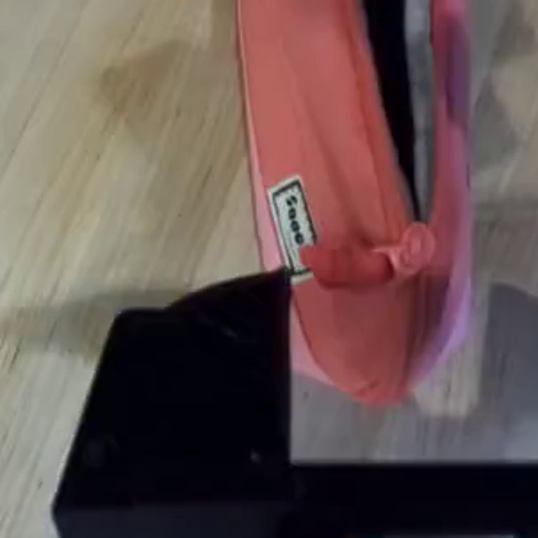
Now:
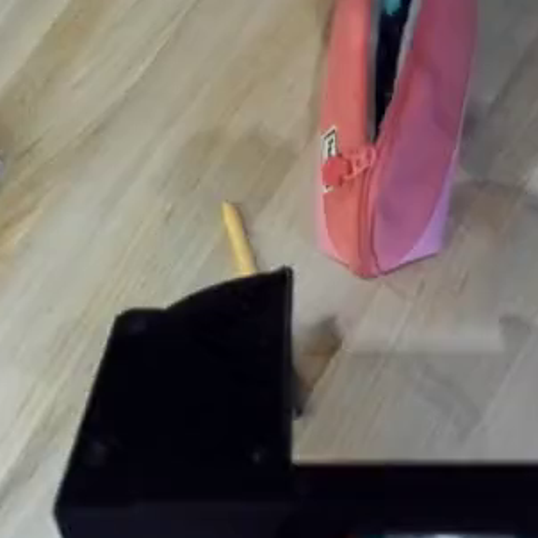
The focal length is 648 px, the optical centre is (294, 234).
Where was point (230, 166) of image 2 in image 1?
[108, 252]
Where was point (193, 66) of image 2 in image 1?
[5, 92]
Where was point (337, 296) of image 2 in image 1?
[329, 433]
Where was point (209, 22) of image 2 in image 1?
[18, 14]
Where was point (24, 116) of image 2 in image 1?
out of view
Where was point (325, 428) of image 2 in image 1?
out of view
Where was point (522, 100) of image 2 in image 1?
[518, 90]
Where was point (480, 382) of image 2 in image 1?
out of view
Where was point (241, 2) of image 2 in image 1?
out of view
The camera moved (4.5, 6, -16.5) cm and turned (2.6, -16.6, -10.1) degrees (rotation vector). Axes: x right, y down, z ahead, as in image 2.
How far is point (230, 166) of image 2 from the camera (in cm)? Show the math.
Same point in image 1: (108, 252)
Lens distortion: small
With the camera's turn undone = (108, 252) rotated by (-2.6, 16.6, 10.1) degrees = (297, 265)
Shift in y = 265 - 166 = 99 px
Pixels from centre = 265 - 234 = 31 px
Depth = (focal length * move down - pixels from centre * move ahead) / shift = (648 * 6 - 31 * (-16.5)) / 99 = (3888 - (-511.5)) / 99 = 4399.5 / 99 = 44.4 cm
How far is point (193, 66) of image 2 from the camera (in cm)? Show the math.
Same point in image 1: (5, 92)
Lens distortion: small
With the camera's turn undone = (5, 92) rotated by (-2.6, 16.6, 10.1) degrees = (234, 103)
Shift in x = 234 - 193 = 41 px
Pixels from centre = 234 - 294 = -60 px
Depth = (focal length * move right - pixels from centre * move ahead) / shift = (648 * 4.5 - (-60) * (-16.5)) / 41 = (2916 - 990) / 41 = 1926 / 41 = 47.0 cm
